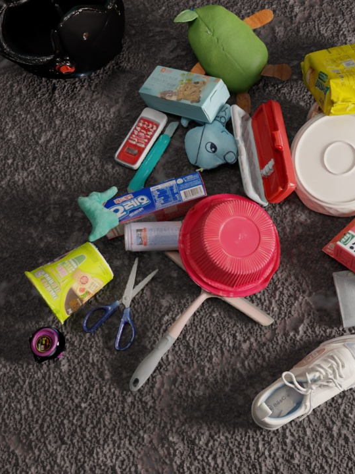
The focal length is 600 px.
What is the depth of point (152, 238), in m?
1.07
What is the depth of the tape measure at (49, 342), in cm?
105.4
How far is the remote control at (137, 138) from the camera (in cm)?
120.9
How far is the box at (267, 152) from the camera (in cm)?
113.8
